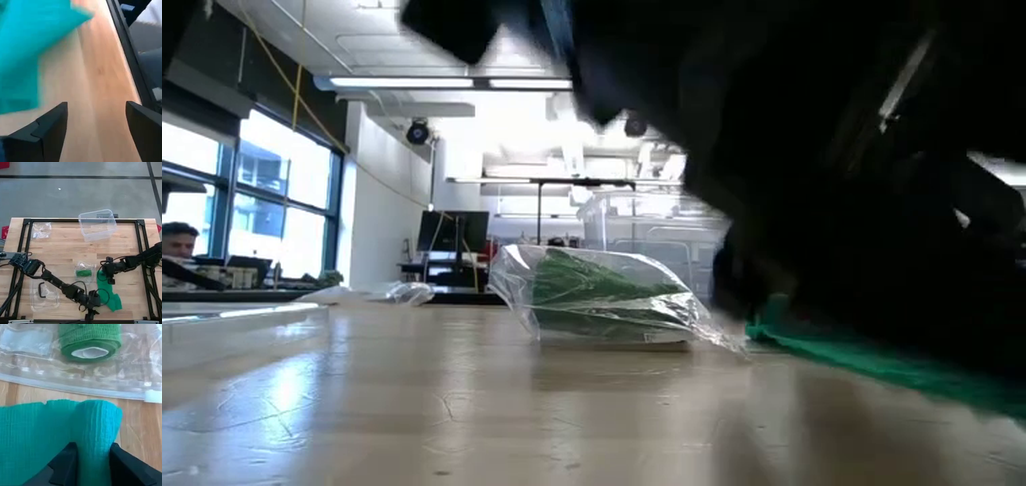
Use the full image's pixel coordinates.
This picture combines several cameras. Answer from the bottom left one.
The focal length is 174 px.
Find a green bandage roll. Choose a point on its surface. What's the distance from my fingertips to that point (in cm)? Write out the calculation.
Where the fingertips would meet: pixel (94, 450), depth ≈ 10.9 cm
Green bandage roll: pixel (89, 339), depth ≈ 12.4 cm
Forward = object depth − fingertip depth = 12.4 − 10.9 = 1.5 cm
Right of the fingertips ≈ -0.2 cm
Down from the fingertips ≈ -7.6 cm
Distance = √(forward² + right² + down²) = √(1.5² + (-0.2)² + (-7.6)²) = 7.7 cm
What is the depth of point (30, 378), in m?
0.12
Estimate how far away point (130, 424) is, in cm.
11.7
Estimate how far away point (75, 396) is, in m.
0.12
